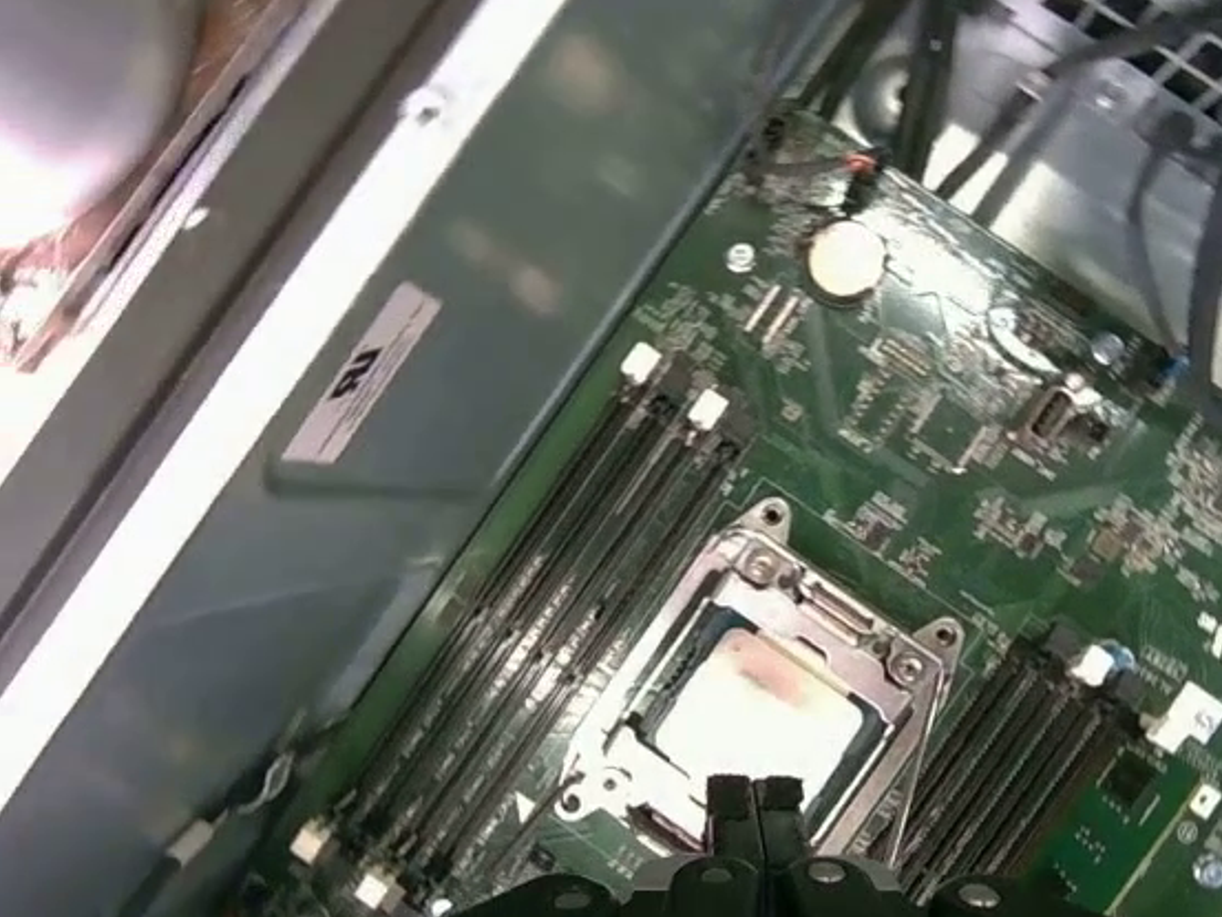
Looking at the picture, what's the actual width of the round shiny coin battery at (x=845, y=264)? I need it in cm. Probably around 2.1 cm.
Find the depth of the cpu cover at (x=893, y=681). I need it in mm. It's roughly 227 mm from the lens.
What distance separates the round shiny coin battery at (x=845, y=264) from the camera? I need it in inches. The depth is 9.0 in.
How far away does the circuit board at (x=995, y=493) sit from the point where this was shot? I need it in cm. 23.3 cm or so.
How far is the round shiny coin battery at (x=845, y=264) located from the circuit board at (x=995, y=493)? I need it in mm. About 73 mm.
